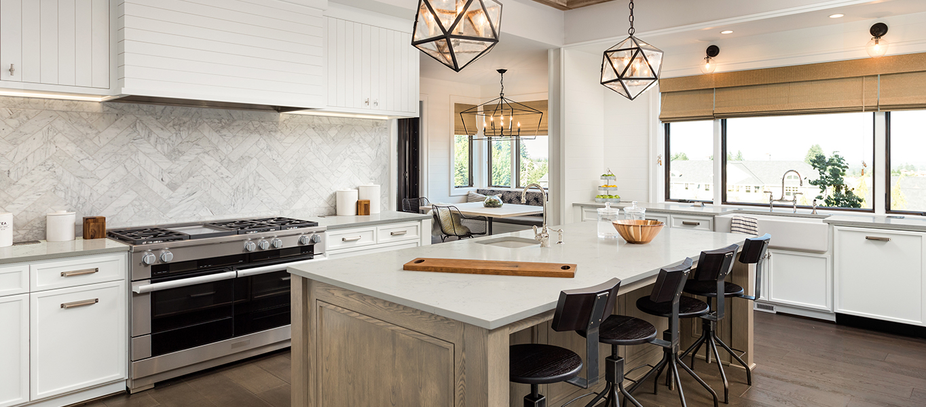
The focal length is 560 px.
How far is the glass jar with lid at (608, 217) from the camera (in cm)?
357.4
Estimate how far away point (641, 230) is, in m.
3.348
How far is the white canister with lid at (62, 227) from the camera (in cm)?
333.8
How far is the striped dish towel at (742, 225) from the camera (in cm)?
467.2
